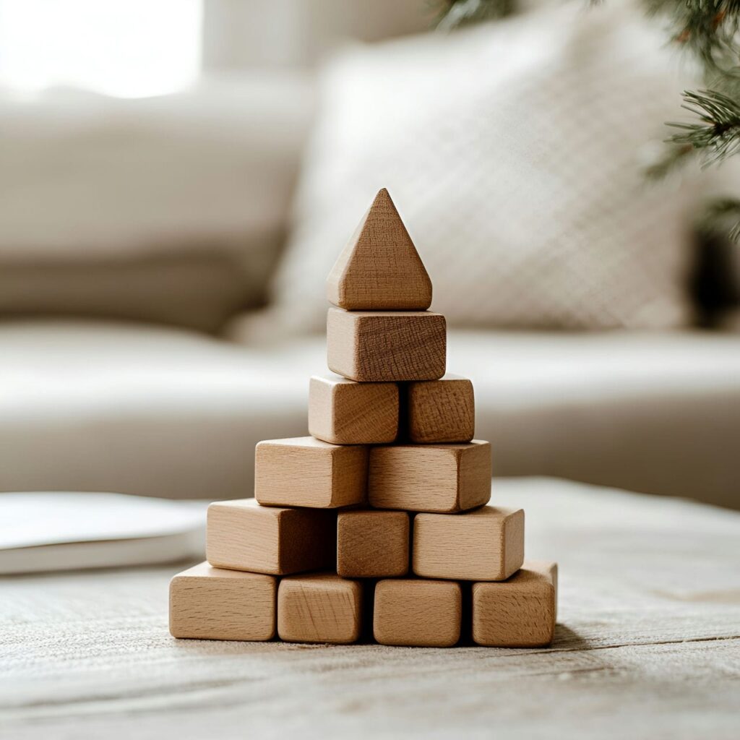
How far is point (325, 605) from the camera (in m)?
0.983
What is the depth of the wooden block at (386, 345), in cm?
98.9
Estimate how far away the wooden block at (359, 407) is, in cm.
98.7
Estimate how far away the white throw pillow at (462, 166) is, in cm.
189.7
